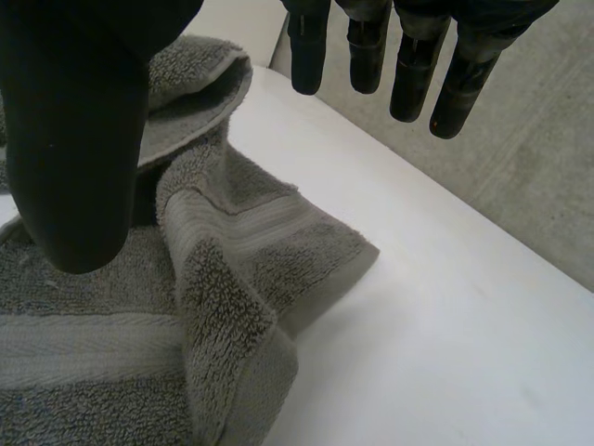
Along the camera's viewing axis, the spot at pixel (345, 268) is 0.295 m out.
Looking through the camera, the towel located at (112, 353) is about 0.178 m away.
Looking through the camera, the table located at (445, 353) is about 0.269 m away.
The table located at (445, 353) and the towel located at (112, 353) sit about 0.223 m from each other.
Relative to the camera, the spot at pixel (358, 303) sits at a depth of 0.278 m.
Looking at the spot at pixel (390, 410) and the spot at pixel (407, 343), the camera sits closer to the spot at pixel (390, 410).
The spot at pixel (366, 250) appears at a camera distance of 0.327 m.
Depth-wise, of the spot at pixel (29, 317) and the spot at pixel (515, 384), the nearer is the spot at pixel (29, 317).
